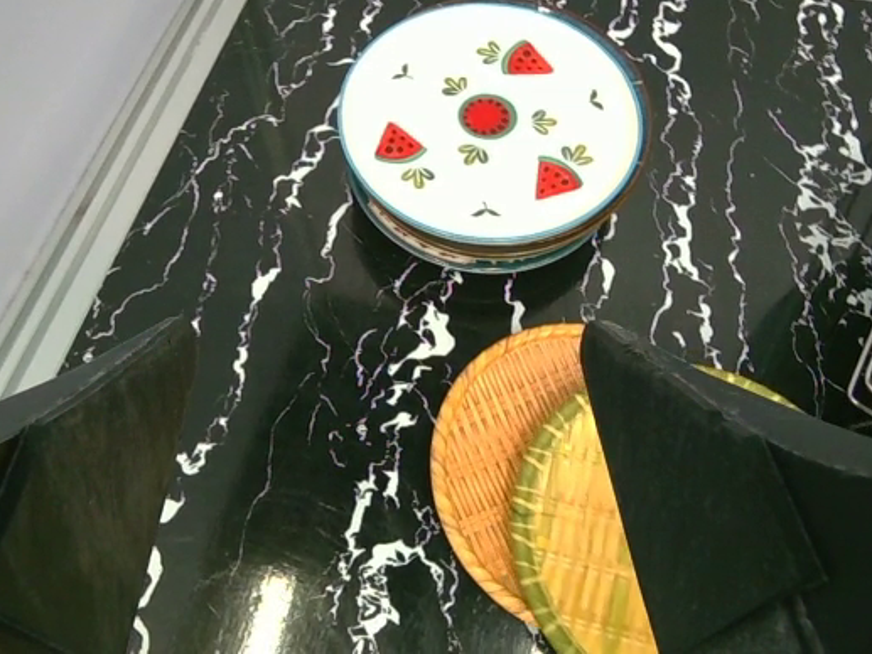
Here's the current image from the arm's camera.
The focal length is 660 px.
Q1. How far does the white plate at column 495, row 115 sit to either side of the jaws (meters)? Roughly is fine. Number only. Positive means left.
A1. -0.07

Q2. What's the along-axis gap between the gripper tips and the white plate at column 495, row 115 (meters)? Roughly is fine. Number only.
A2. 0.29

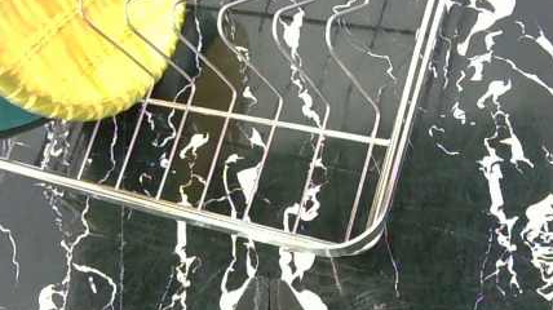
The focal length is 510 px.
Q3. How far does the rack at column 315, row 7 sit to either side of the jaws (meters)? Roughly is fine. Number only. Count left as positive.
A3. -0.03

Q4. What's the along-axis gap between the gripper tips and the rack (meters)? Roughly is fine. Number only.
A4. 0.26

